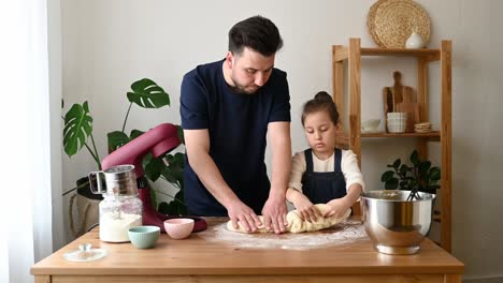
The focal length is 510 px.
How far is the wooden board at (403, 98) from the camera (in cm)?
305.1
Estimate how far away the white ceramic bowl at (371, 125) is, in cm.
291.0
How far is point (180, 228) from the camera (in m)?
1.42
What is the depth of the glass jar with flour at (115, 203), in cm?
139.8
